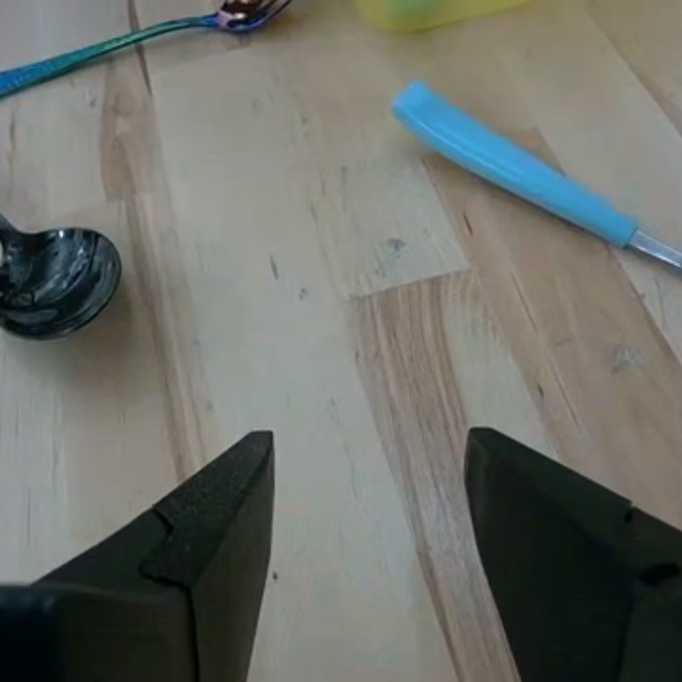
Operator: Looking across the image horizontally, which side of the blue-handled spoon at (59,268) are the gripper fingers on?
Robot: right
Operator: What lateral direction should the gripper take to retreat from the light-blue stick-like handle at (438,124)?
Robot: left
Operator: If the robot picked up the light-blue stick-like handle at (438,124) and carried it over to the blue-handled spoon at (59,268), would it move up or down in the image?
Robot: down
